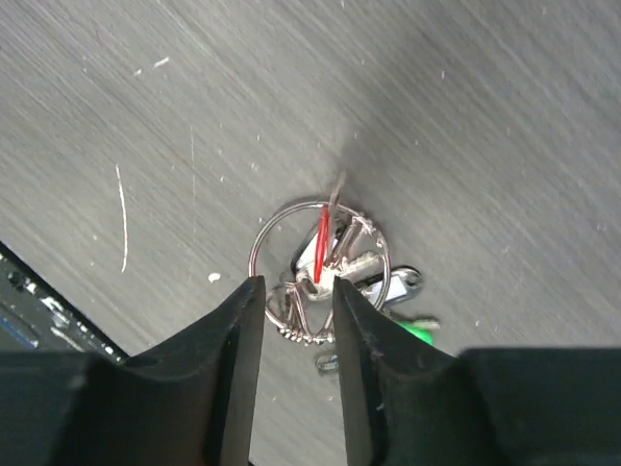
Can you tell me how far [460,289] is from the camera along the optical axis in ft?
0.812

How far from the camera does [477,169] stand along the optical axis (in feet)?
0.722

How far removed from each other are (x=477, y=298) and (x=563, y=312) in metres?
0.048

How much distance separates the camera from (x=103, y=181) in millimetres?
271

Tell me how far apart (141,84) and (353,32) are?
12.7cm

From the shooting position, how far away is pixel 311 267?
0.262m

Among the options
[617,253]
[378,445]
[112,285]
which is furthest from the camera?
[112,285]

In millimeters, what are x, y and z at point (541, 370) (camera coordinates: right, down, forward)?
(19, 11, 34)

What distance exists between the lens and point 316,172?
239 mm

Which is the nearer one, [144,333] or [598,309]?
[598,309]

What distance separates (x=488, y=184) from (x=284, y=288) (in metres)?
0.139

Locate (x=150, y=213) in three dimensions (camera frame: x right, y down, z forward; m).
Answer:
(-0.107, -0.013, 0.272)

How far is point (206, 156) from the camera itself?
249 mm

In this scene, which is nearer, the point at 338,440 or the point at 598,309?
the point at 598,309

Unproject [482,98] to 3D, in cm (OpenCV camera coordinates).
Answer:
(8.7, -6.8, 20.7)

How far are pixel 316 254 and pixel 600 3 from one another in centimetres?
18.2

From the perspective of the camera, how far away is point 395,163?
0.228 meters

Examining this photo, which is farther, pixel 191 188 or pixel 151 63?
pixel 191 188

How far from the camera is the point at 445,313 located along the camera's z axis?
0.256m

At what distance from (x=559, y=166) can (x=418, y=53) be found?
9.3 cm

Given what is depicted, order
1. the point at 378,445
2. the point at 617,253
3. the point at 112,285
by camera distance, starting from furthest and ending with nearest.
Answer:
the point at 112,285
the point at 617,253
the point at 378,445

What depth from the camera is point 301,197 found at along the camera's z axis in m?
0.246

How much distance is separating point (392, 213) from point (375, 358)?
0.170m
